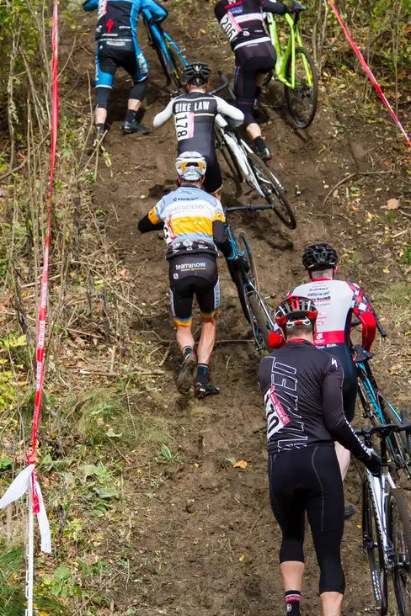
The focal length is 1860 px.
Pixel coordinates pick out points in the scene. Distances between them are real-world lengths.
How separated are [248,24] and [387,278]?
381 cm

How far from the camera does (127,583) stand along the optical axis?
44.3 ft

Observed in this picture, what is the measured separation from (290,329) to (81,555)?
3372 mm

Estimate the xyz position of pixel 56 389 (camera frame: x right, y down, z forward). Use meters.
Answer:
(-1.35, 0.74, 16.89)

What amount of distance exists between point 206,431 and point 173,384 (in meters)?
1.36

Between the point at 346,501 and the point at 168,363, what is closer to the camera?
the point at 346,501

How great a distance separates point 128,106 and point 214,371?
275 inches

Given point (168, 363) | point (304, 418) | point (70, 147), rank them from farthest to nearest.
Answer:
1. point (70, 147)
2. point (168, 363)
3. point (304, 418)

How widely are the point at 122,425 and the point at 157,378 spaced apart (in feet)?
5.48

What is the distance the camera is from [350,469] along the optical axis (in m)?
16.0

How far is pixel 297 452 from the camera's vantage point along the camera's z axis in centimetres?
1076

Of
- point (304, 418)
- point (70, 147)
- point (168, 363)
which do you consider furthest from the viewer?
point (70, 147)

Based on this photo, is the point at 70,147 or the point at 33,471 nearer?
the point at 33,471

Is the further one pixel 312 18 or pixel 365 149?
pixel 312 18

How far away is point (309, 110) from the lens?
82.6ft

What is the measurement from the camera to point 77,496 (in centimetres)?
1497

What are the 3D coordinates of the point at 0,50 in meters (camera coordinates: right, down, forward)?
(-2.59, -3.25, 23.51)

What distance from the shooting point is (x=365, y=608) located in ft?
42.5

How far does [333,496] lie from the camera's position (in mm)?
10653

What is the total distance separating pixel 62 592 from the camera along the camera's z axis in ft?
43.1

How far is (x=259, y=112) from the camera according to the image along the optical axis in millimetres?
25582

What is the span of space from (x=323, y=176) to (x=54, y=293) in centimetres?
551

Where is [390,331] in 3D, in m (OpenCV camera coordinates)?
(1.96, 0.25, 19.75)
